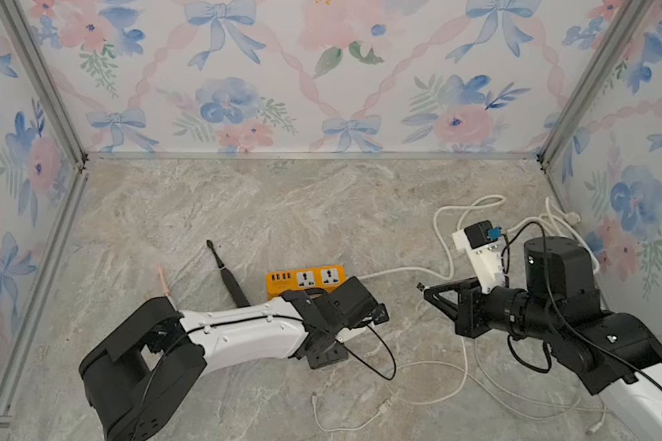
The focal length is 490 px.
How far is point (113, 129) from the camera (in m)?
1.211
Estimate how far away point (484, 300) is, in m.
0.643
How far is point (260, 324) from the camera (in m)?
0.582
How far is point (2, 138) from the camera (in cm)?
96.5
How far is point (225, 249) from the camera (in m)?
1.060
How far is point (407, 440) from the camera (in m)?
0.821
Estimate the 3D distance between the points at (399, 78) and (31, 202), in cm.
85.1
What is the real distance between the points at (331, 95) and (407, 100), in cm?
18.0
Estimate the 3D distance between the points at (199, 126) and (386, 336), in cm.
65.4
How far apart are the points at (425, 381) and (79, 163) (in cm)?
95.9
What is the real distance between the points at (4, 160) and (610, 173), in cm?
124.0
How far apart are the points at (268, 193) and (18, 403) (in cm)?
64.3
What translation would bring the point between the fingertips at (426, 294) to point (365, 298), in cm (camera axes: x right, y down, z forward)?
-9.8, 0.0, -3.3
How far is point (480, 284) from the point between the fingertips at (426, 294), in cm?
10.6
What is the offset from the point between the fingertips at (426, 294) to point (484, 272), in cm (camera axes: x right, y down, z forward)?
5.2, -4.5, -8.2
